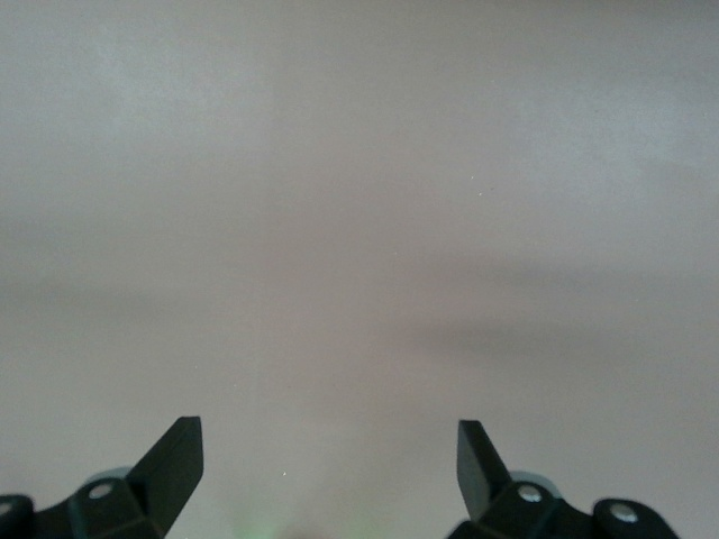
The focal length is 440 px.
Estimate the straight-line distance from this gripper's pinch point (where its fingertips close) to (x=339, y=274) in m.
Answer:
0.402

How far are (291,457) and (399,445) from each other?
0.515 feet

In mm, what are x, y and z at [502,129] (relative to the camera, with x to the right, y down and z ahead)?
(169, -171, 522)

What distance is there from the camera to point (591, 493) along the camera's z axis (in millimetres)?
649

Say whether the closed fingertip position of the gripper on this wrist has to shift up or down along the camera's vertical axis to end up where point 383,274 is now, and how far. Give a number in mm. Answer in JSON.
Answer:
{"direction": "up", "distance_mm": 56}

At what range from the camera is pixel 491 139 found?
0.525m

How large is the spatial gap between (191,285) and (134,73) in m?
0.259

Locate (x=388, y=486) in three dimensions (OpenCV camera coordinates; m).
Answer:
(0.038, 0.320, 0.642)

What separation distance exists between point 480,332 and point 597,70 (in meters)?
0.350

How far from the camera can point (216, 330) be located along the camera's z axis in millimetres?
576

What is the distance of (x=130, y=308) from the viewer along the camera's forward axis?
56.6 cm

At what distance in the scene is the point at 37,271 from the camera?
1.806 feet

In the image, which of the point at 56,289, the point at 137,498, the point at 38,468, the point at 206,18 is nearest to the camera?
the point at 137,498

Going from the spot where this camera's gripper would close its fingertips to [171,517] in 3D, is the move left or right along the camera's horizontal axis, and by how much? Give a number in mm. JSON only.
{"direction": "left", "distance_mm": 44}

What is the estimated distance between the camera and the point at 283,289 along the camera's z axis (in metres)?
0.564

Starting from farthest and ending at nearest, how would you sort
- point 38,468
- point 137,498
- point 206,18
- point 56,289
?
point 38,468 → point 56,289 → point 206,18 → point 137,498

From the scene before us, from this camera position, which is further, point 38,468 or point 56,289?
point 38,468

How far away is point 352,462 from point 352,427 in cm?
5.8

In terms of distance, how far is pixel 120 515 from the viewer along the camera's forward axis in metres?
0.099

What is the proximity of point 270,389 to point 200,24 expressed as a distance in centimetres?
45.9

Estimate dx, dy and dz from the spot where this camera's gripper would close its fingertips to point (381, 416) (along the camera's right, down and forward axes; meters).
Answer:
(0.038, 0.145, 0.449)

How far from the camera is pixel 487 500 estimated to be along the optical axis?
11.5 cm

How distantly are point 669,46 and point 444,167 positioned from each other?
0.293 meters

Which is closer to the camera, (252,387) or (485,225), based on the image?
(485,225)

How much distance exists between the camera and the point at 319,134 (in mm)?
518

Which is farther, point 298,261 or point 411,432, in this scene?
point 411,432

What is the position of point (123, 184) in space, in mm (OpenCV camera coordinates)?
(-292, -106, 527)
